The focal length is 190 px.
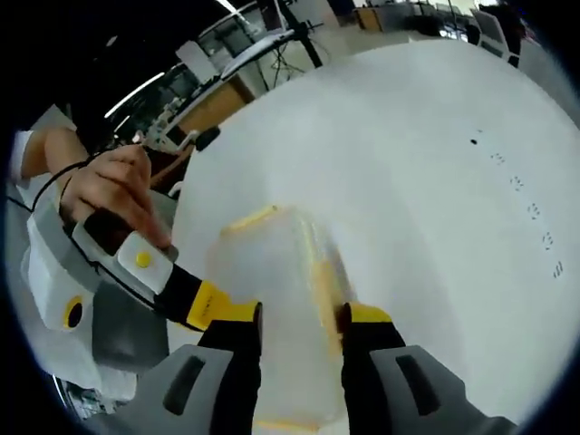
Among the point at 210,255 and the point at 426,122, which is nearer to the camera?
the point at 426,122

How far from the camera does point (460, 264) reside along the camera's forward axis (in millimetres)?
128

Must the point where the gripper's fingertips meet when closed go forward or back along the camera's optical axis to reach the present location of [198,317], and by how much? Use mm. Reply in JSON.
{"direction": "back", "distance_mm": 41}

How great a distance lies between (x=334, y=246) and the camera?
0.650 feet

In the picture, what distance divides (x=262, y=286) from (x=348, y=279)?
10.1 centimetres

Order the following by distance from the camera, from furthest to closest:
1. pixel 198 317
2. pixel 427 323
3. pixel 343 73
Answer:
pixel 343 73 → pixel 427 323 → pixel 198 317

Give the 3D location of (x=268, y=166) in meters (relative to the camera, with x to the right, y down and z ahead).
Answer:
(-0.049, -0.089, 0.308)

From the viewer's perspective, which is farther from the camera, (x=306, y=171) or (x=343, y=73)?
(x=343, y=73)

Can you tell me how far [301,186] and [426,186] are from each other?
159 millimetres

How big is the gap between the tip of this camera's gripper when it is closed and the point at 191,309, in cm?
8.2

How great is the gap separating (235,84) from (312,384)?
6.967ft

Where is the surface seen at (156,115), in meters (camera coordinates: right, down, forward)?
(-3.479, -2.560, 3.212)

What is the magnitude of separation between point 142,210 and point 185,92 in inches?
210.86

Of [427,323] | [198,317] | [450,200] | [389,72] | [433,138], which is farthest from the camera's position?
[389,72]

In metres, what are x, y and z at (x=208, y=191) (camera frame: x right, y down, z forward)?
(-0.187, -0.059, 0.369)

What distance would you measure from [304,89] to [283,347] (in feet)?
1.718

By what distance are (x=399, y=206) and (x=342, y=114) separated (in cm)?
20.2

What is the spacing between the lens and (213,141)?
501mm

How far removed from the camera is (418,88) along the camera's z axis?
24.4 centimetres

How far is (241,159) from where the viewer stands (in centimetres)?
36.4

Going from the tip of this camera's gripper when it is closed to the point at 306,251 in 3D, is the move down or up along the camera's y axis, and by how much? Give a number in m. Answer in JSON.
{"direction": "up", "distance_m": 0.020}

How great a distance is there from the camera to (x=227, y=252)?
26.5 cm

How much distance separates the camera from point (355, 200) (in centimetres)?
21.0

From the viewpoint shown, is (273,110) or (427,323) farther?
(273,110)

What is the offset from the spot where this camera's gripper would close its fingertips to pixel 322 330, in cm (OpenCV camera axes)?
(1.2, 5.2, 3.5)

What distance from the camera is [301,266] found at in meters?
0.205

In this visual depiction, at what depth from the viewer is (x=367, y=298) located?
160 millimetres
